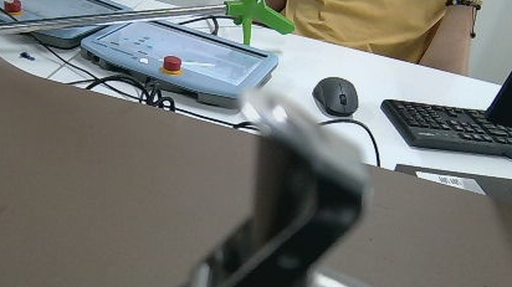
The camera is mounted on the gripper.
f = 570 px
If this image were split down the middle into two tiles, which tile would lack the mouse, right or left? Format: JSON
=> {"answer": "left"}
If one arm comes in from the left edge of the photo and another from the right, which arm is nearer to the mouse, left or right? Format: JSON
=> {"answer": "right"}
